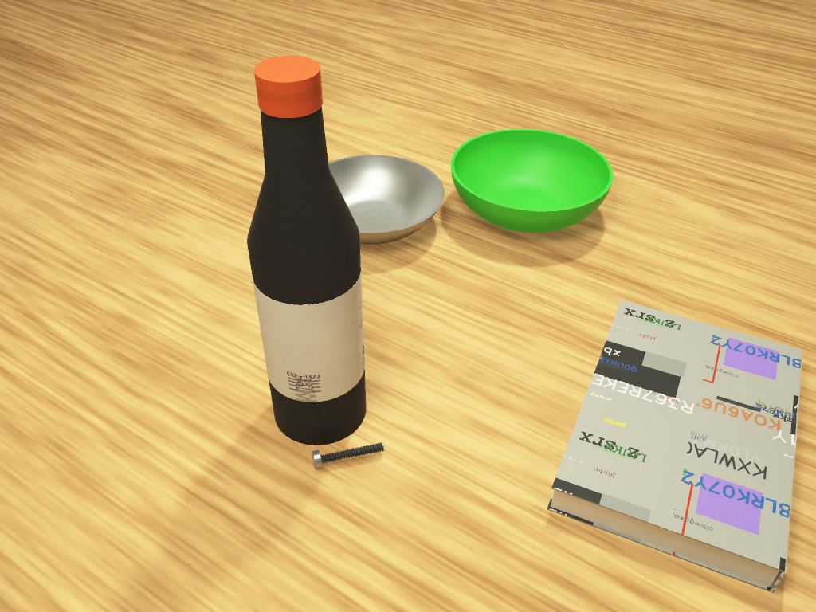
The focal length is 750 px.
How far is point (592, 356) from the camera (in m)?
0.534
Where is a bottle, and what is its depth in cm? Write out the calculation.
Position in the image: (305, 264)
Edges: (249, 252), (360, 248)
Size in the image = sqrt((360 - 249)**2 + (252 - 248)**2) = 111 px
True size ~ 5.7 cm
Distance from the camera = focal length * true size / size in the image = 750 * 5.7 / 111 = 38.5 cm
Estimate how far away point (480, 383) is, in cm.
51.3
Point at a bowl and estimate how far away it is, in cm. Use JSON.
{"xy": [387, 195], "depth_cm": 68.0}
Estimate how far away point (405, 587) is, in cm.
39.9
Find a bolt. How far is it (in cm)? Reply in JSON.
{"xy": [344, 454], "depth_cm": 45.6}
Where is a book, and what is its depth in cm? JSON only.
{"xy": [688, 444], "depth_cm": 44.8}
